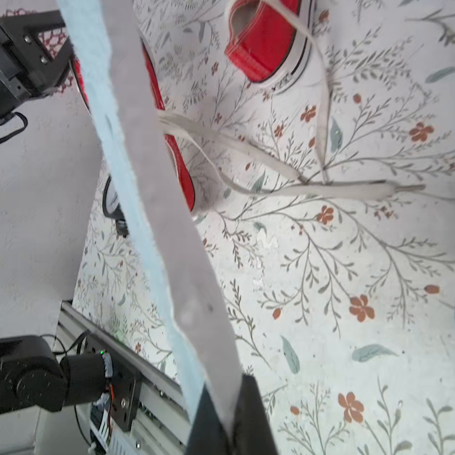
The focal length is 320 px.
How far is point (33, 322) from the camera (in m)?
0.705
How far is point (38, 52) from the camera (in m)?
0.327
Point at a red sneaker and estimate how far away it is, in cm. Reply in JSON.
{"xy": [268, 49], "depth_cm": 29.8}
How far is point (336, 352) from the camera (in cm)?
24.1
